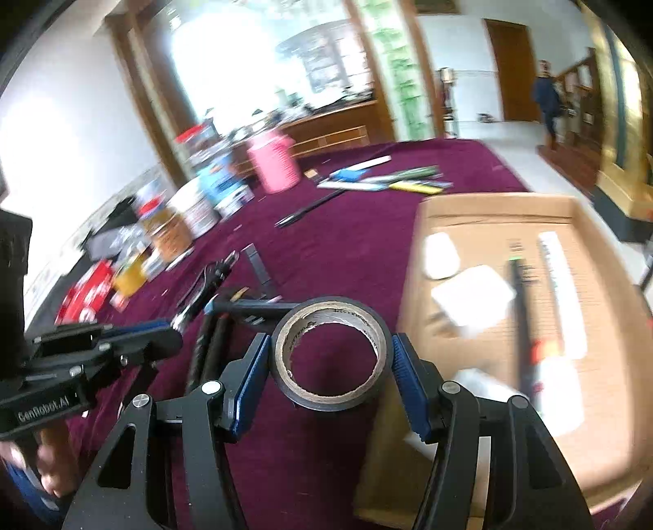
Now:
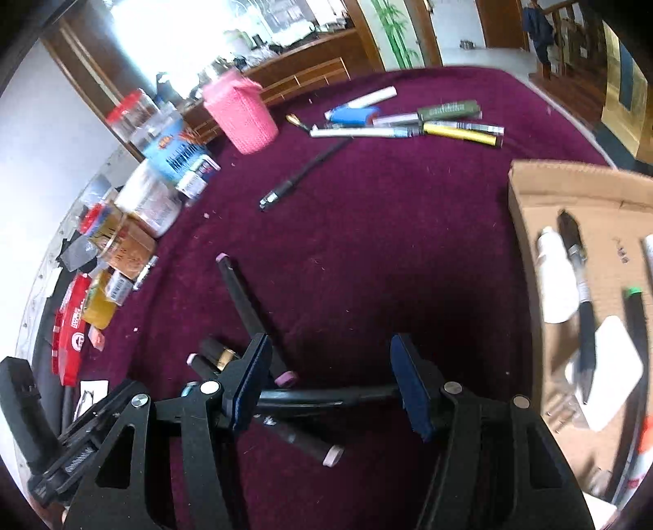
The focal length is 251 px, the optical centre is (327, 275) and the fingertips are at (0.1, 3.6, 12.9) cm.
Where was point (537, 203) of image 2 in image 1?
[449, 224]
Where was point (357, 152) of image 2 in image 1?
[347, 199]
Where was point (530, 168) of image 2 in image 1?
[441, 198]
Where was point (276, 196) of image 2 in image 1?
[288, 220]
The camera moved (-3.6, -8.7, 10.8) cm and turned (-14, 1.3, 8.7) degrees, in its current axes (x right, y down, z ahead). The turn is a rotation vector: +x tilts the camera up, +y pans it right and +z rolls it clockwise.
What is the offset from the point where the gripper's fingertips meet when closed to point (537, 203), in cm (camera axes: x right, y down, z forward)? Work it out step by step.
In image 1: (449, 224)
Lens distortion: too large to triangulate
Depth by eye ≈ 13.5 cm
Right of the camera ≈ 15.9 cm
Down from the camera ≈ -5.5 cm
From the fingertips = (right, down, depth) - fingertips = (15.9, -5.5, 13.5) - (0.1, 3.6, 12.9) = (15.8, -9.1, 0.6) cm
Would the fingertips close on that exact spot? no
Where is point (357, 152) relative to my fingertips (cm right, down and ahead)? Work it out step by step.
In image 1: (347, 199)
Lens distortion: too large to triangulate
Depth by eye ≈ 25.5 cm
Right of the camera ≈ 3.3 cm
Down from the camera ≈ -13.8 cm
From the fingertips = (right, down, depth) - fingertips = (3.3, -13.8, 25.5) - (0.1, 3.6, 12.9) = (3.2, -17.4, 12.6) cm
Would the fingertips close on that exact spot? no
